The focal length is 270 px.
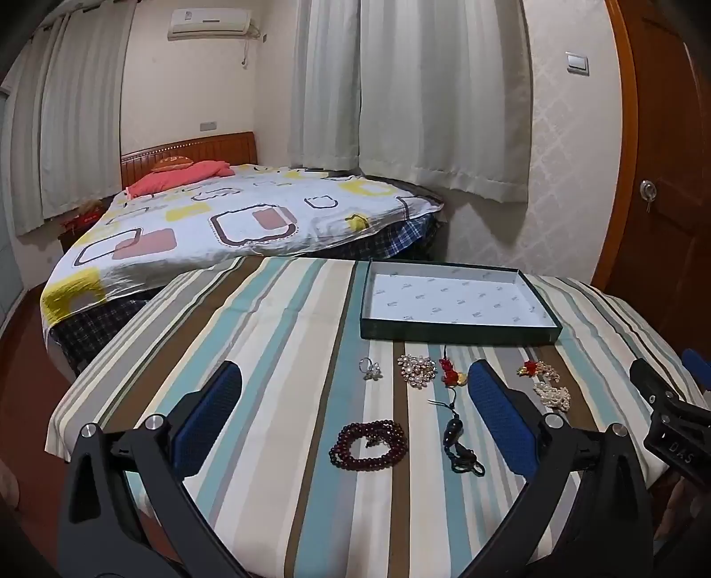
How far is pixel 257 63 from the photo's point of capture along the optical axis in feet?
6.439

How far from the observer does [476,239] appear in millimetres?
1071

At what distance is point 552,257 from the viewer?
82.8cm

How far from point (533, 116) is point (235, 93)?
2.651 meters

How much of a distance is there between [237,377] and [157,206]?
1396 millimetres

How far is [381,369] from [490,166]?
853mm

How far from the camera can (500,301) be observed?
1.540ft

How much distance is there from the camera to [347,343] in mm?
375

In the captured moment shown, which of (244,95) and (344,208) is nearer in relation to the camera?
(344,208)

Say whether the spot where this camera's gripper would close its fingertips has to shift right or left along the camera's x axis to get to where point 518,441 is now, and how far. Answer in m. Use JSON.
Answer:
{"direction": "right", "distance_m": 0.052}

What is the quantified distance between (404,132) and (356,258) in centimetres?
59.6

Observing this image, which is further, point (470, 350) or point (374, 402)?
point (470, 350)

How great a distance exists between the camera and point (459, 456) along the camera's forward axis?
0.717ft

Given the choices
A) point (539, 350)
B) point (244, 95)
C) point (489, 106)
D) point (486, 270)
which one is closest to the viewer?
point (539, 350)

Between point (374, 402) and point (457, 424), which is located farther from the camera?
point (374, 402)

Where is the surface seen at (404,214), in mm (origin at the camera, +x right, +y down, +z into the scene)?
(189, -276, 1013)

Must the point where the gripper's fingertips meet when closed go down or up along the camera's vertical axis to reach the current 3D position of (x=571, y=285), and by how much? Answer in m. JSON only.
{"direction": "up", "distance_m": 0.037}

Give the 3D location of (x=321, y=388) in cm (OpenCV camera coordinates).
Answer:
(-3.9, 11.9, 30.2)

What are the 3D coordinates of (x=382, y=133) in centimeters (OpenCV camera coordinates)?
(13.2, -71.8, 113.8)

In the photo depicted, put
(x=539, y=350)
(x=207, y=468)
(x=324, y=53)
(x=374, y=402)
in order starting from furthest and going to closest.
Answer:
(x=324, y=53) → (x=539, y=350) → (x=374, y=402) → (x=207, y=468)

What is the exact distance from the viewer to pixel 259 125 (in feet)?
7.459

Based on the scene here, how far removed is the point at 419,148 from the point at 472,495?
111.1 cm

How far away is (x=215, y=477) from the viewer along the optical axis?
187 mm

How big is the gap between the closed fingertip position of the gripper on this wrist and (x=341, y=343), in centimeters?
24.9

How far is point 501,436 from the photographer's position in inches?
2.96

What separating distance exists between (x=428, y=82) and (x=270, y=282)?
97.4cm

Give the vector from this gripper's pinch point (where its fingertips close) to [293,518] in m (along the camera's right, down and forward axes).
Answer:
(-0.052, 0.161, 0.034)
